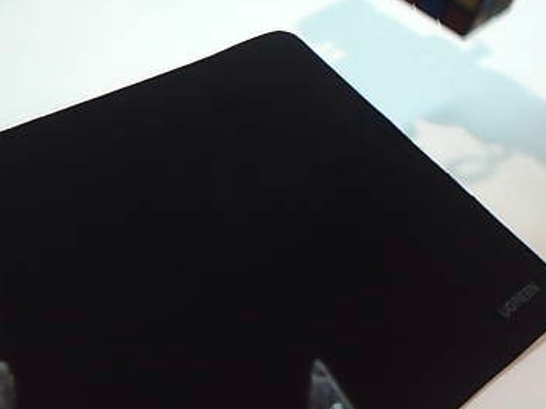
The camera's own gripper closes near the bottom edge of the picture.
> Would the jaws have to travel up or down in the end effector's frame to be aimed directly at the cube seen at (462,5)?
down
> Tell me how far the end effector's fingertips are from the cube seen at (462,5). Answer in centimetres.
37.4
